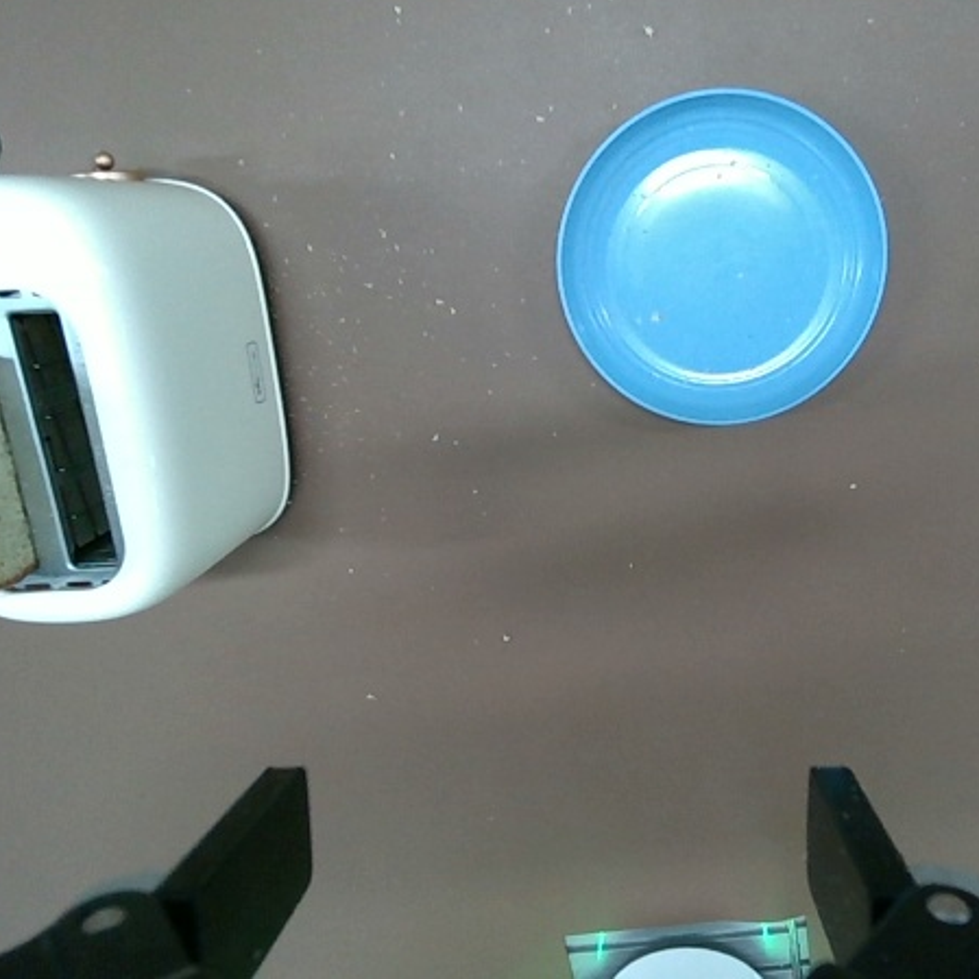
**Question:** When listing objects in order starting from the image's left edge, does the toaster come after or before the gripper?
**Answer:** Before

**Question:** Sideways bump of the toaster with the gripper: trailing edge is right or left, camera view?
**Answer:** Right

